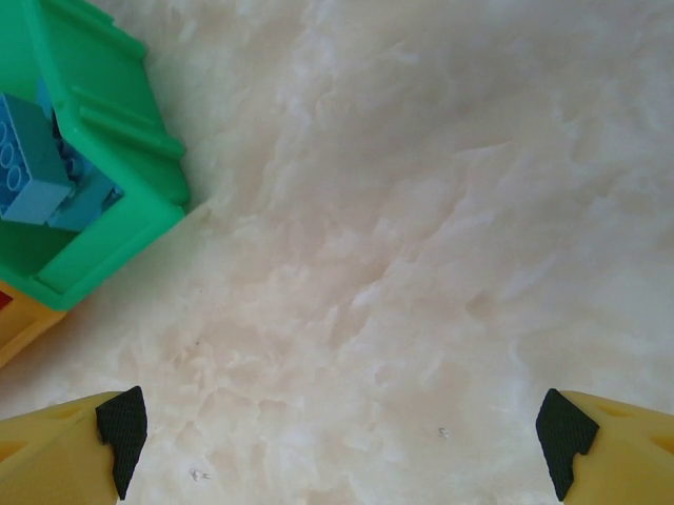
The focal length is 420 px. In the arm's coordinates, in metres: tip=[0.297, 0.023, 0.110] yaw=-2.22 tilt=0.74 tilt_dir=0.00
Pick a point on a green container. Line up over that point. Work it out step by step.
Green container: at (64, 42)
Spot straight below the gripper: (450, 360)
Error right in the image ≈ -0.189 m
Error up in the image ≈ 0.171 m
Image right, in the arm's axes = (cos(yaw), sin(yaw)) = (cos(-2.22), sin(-2.22)) = (-0.605, -0.797)
Image up, in the arm's axes = (-sin(yaw), cos(yaw)) = (0.797, -0.605)
Move = error right * image right + error up * image up = -0.189 * (-0.605, -0.797) + 0.171 * (0.797, -0.605) = (0.251, 0.047) m
New position = tip + move = (0.297, 0.023) + (0.251, 0.047) = (0.548, 0.070) m
Length of the move = sqrt(0.251^2 + 0.047^2) = 0.255 m
Lined up already (within 0.02 m)? 0.255 >= 0.02, so no
